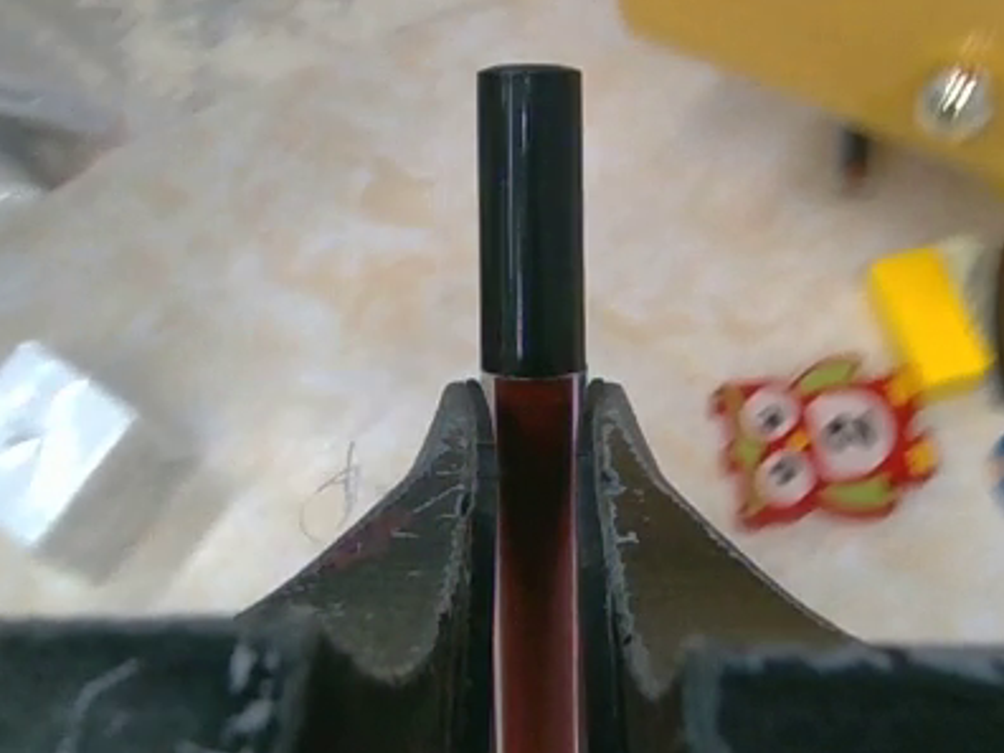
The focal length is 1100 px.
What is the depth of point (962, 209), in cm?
43.2
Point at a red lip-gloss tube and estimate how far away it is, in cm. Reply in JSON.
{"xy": [528, 95], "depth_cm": 13.4}
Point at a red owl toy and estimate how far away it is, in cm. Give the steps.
Location: (827, 450)
Edges: (727, 468), (914, 423)
Apparent size = √((914 - 727)² + (468 - 423)²) = 192 px
True size ≈ 6.6 cm
Depth = focal length · true size / apparent size = 1100 · 6.6 / 192 = 37.8 cm
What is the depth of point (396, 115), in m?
0.47
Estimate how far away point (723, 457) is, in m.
0.39
